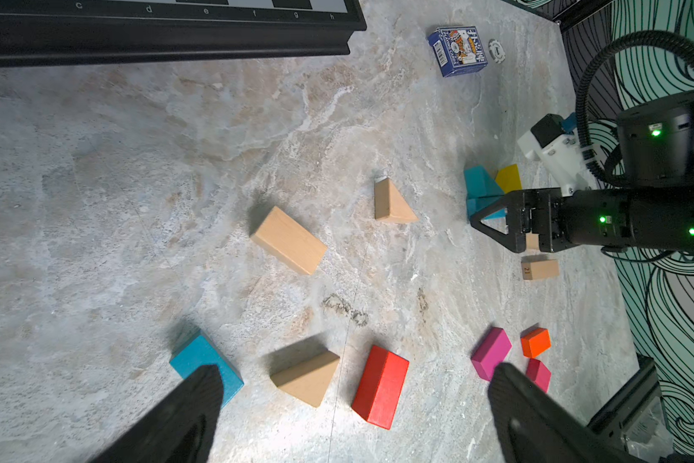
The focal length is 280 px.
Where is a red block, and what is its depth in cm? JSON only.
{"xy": [384, 369], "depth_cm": 26.5}
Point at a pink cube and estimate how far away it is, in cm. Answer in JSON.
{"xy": [491, 353], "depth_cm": 35.3}
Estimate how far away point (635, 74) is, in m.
0.569
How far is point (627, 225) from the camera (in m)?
0.278
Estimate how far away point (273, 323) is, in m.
0.252
